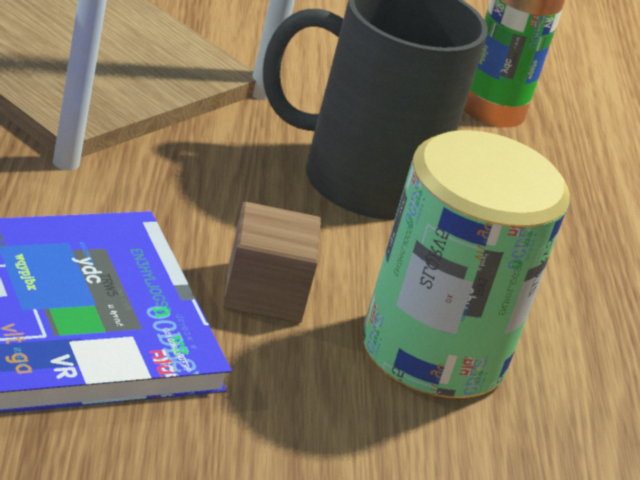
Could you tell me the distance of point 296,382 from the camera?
791mm

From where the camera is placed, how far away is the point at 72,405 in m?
0.74

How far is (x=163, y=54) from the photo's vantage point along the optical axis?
992 mm

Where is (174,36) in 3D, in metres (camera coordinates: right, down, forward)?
(-0.087, -0.122, 1.013)

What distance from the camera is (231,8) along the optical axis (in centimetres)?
108.3

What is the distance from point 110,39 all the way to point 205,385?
0.30m

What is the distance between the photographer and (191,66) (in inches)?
38.90

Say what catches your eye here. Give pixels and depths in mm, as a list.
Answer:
- can [463,263]: 757 mm

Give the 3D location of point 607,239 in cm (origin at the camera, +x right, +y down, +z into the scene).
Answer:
(16.3, 0.0, 95.5)

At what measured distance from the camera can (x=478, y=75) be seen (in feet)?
3.36

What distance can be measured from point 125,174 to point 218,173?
0.05 m

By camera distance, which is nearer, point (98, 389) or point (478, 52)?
point (98, 389)

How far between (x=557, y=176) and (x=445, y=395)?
0.382ft

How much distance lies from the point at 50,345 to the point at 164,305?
65 mm

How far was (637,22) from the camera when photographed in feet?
3.94

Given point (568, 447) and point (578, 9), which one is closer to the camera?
point (568, 447)

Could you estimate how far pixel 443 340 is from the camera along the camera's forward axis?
0.78 meters
